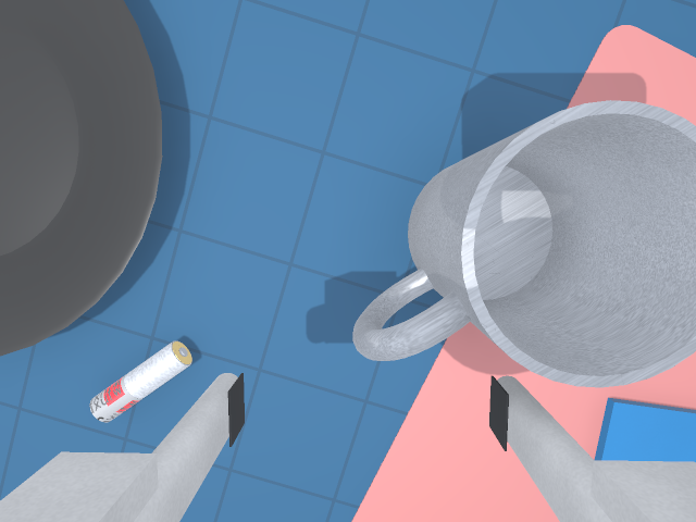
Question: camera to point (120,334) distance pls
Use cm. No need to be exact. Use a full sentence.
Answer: From where the picture was taken, point (120,334) is about 21 cm away.

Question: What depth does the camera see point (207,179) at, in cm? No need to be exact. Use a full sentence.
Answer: Along the camera's viewing axis, point (207,179) is 20 cm out.

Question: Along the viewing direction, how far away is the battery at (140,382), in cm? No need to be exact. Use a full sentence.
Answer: The z-distance from the camera to the battery at (140,382) is 20 cm.

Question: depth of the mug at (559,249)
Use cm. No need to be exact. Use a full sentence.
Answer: The z-distance from the camera to the mug at (559,249) is 19 cm.

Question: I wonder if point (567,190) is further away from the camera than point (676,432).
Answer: No.

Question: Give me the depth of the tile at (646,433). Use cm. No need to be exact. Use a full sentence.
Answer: The distance between the lens and the tile at (646,433) is 21 cm.

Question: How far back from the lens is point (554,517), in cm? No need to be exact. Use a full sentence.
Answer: The image puts point (554,517) at a depth of 22 cm.

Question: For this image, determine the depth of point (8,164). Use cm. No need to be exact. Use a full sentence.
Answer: From the look of it, point (8,164) is 20 cm from the camera.

